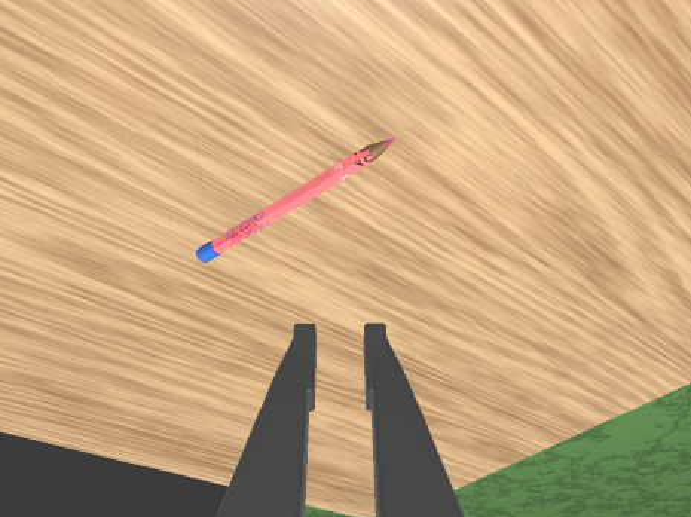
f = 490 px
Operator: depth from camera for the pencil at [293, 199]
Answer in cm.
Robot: Approximately 20.7 centimetres.
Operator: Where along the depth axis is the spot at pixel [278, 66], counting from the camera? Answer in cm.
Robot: 17.5 centimetres, roughly.
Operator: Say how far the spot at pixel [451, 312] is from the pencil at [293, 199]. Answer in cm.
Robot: Straight line: 11.8 centimetres.
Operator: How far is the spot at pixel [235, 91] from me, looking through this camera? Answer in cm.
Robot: Estimated at 18.1 centimetres.
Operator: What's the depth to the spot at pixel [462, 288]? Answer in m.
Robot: Somewhere near 0.259 metres.
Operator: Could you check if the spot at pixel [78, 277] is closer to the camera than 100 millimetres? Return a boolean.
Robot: false
